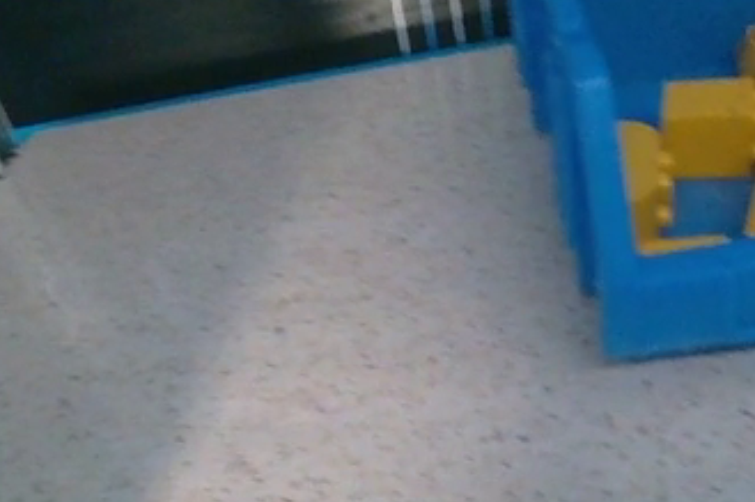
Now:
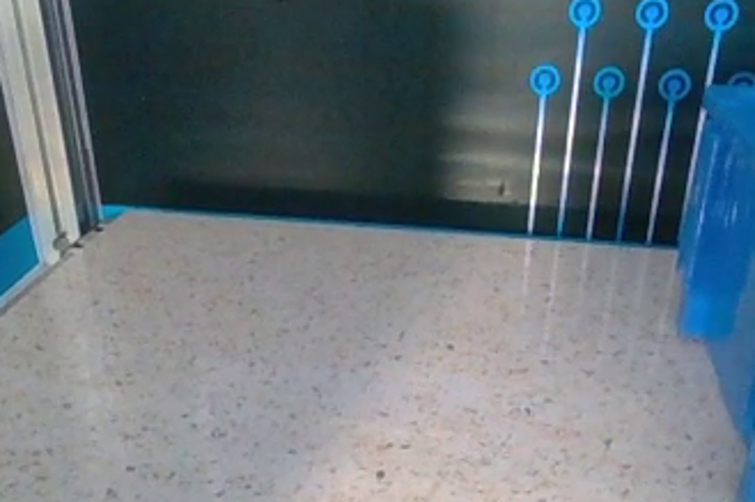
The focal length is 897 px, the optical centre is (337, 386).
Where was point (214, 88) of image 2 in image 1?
out of view
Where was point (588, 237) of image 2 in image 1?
[460, 44]
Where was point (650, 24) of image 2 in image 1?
out of view
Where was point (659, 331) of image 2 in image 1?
[519, 129]
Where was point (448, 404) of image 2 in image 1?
[333, 251]
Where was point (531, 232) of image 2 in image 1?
[406, 54]
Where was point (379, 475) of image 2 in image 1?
[278, 331]
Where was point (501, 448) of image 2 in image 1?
[379, 280]
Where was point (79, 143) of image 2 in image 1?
out of view
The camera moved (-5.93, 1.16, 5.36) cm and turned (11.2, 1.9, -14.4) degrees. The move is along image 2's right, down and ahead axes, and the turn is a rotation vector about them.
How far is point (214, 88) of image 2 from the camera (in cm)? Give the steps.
Match in image 1: out of view, so can't triangulate
Depth: about 57.9 cm
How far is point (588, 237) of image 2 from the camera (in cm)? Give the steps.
Match in image 1: (460, 44)
Lens distortion: small
Without the rotation = (460, 44) rotated by (-11.2, -1.9, 14.4) degrees = (480, 267)
Disparity in x = 480 - 588 = -108 px
Pixels from centre = 480 - 337 = 143 px
Depth = (focal length * move right - pixels from centre * move ahead) / disparity = (897 * (-5.93) - 143 * 5.36) / (-108) = (-5319.21 - 766.48) / (-108) = -6085.69 / (-108) = 56.3 cm
